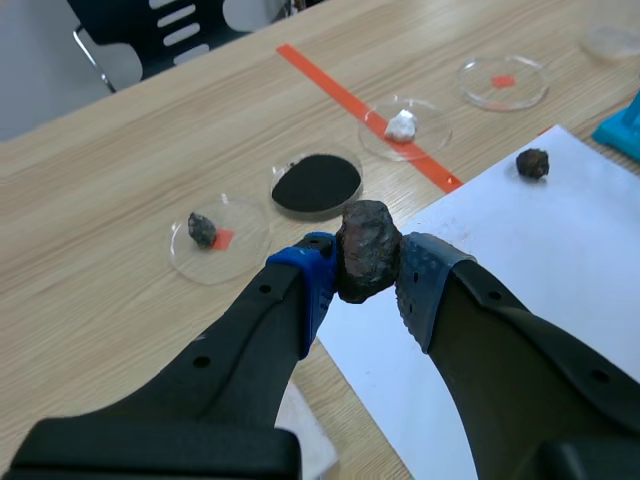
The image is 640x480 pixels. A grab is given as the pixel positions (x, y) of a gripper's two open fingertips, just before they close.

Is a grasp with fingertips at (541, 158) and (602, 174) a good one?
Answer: No

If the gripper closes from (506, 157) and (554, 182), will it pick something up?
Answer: Yes

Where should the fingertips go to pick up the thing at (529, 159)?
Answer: [[502, 160], [560, 177]]

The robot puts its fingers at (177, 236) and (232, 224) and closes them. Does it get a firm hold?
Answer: Yes

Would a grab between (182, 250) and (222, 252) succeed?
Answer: No

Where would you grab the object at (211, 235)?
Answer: [[184, 235], [226, 235]]

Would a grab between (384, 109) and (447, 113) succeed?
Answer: No

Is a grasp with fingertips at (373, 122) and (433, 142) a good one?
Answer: Yes

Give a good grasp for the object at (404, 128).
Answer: [[375, 129], [425, 130]]

